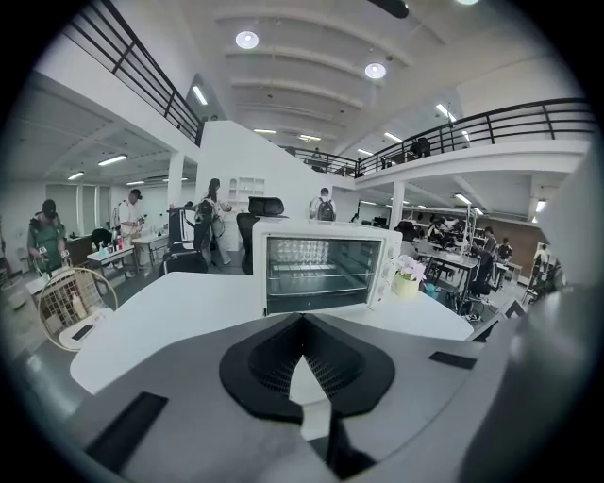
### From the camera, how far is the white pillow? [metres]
no white pillow in view

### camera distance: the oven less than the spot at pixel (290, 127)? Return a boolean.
true

